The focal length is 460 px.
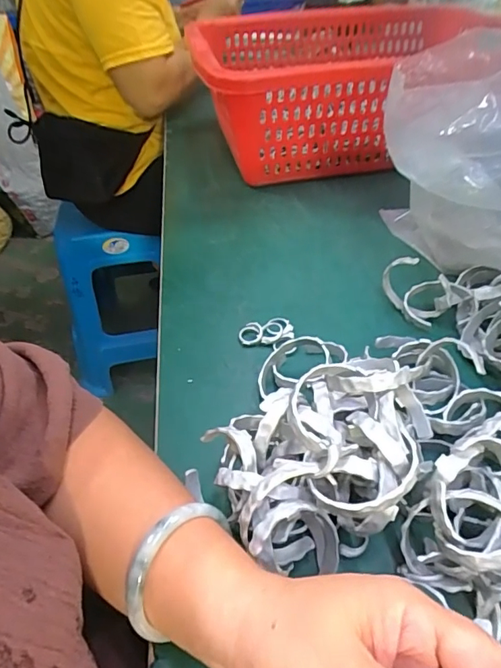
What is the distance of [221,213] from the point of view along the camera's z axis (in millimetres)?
583

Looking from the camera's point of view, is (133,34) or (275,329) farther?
(133,34)

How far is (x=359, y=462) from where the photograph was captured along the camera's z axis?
0.264 m

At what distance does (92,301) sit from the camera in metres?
1.112

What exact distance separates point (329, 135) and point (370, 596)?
0.569 m

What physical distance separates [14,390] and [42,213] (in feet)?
5.463

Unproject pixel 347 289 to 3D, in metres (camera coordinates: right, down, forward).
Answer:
(0.100, -0.046, 0.480)

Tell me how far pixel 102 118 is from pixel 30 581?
0.820 metres

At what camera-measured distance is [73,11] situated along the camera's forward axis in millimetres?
618

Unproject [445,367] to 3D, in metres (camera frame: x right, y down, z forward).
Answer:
(0.158, 0.027, 0.377)

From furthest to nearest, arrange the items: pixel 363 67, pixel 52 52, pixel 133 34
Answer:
pixel 52 52, pixel 133 34, pixel 363 67

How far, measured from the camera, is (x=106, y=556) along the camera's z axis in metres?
0.242

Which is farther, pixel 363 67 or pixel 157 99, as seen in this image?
pixel 157 99

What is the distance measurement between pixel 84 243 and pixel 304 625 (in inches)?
38.44

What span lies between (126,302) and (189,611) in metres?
1.442

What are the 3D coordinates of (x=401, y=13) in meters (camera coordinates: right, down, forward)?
(0.279, -0.591, 0.858)

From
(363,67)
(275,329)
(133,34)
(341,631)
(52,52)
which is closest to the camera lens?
(341,631)

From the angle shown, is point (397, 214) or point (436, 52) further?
point (397, 214)

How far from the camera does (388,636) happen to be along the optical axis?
181mm

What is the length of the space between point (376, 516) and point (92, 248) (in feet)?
3.033

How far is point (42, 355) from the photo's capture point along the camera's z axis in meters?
0.298

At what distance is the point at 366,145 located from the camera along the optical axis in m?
0.629

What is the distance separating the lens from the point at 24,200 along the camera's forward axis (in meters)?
1.675
